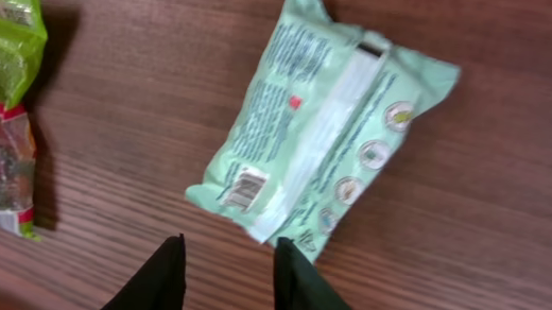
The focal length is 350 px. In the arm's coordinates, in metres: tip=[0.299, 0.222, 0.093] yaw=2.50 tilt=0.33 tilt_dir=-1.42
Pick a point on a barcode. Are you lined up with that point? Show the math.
Barcode: pixel (249, 182)
Going straight down, the gripper lands at: (266, 172)
Error right in the image ≈ -0.007 m
Error up in the image ≈ -0.005 m
Image right, in the arm's axes = (cos(yaw), sin(yaw)) = (cos(2.50), sin(2.50)) = (-0.801, 0.598)
Image up, in the arm's axes = (-sin(yaw), cos(yaw)) = (-0.598, -0.801)
Move = error right × image right + error up × image up = -0.007 × (-0.801, 0.598) + (-0.005) × (-0.598, -0.801) = (0.009, 0.000) m
Goal = tip + move = (0.299, 0.222) + (0.009, 0.000) = (0.308, 0.222) m
Length of the move = √(0.009² + 0.000²) = 0.009 m
Lined up (within 0.02 m)? 0.009 < 0.02, so yes
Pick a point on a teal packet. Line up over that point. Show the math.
Teal packet: pixel (342, 88)
Going straight down, the gripper lands at: (266, 172)
Error right in the image ≈ 0.032 m
Error up in the image ≈ 0.041 m
Image right, in the arm's axes = (cos(yaw), sin(yaw)) = (cos(2.50), sin(2.50)) = (-0.801, 0.598)
Image up, in the arm's axes = (-sin(yaw), cos(yaw)) = (-0.598, -0.801)
Move = error right × image right + error up × image up = 0.032 × (-0.801, 0.598) + 0.041 × (-0.598, -0.801) = (-0.050, -0.014) m
Goal = tip + move = (0.299, 0.222) + (-0.050, -0.014) = (0.249, 0.208) m
Length of the move = √((-0.050)² + (-0.014)²) = 0.052 m
Lined up to begin with (within 0.02 m)? 0.052 ≥ 0.02, so no
